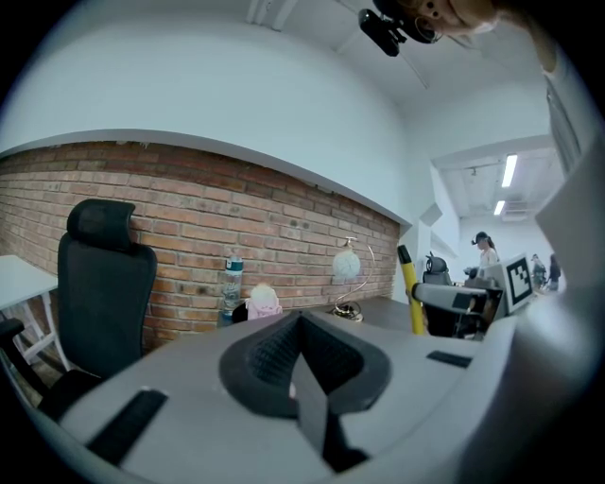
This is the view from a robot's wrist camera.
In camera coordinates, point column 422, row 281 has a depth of 113.0cm.
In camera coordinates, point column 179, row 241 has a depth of 47.1cm.
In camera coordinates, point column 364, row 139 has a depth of 80.3cm.
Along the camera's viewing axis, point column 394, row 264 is 120.7cm out.
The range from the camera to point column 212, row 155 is 51.8cm.
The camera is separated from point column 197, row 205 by 50.4cm.
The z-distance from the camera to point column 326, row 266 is 81.4cm.
